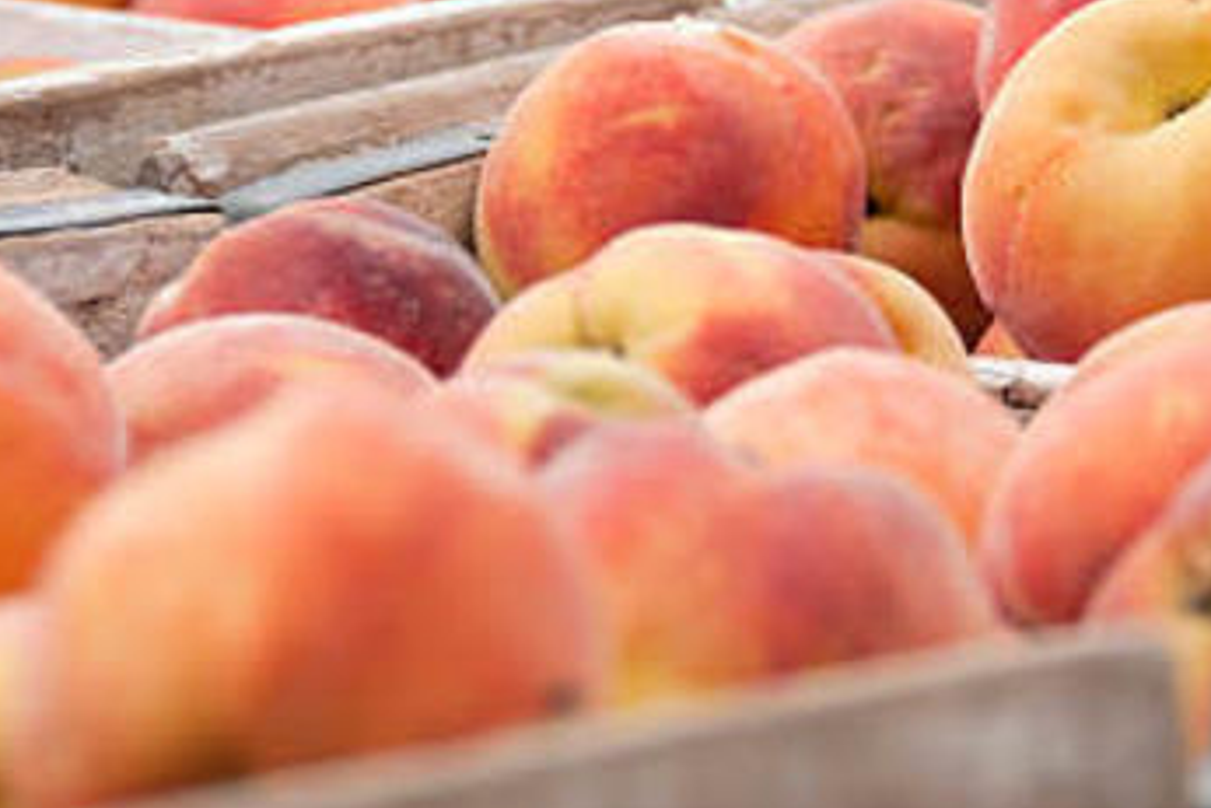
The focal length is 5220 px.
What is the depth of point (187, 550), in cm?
67.1
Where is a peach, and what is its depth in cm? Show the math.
Position in the image: (295, 606)
Edges: (29, 676), (561, 536)
Apparent size = √((561 − 29)² + (676 − 536)²) = 550 px
Actual size ≈ 7.1 cm
Depth = focal length × actual size ÷ apparent size = 5220 × 7.1 ÷ 550 = 67.4 cm
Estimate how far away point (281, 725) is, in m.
0.668
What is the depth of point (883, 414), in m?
0.889
